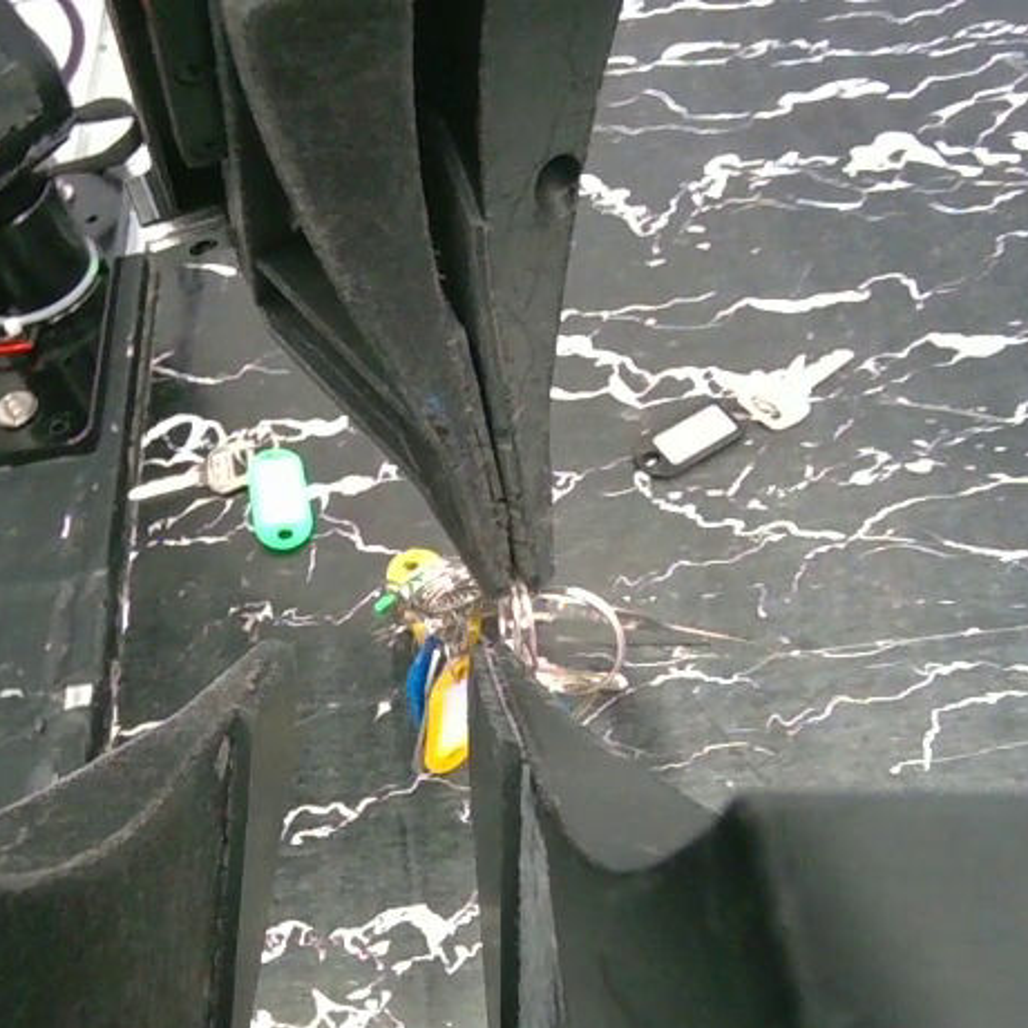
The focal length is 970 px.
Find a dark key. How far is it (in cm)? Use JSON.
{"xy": [696, 436], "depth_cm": 37.5}
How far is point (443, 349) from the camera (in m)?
0.15
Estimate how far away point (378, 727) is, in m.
0.33
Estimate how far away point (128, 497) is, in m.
0.40
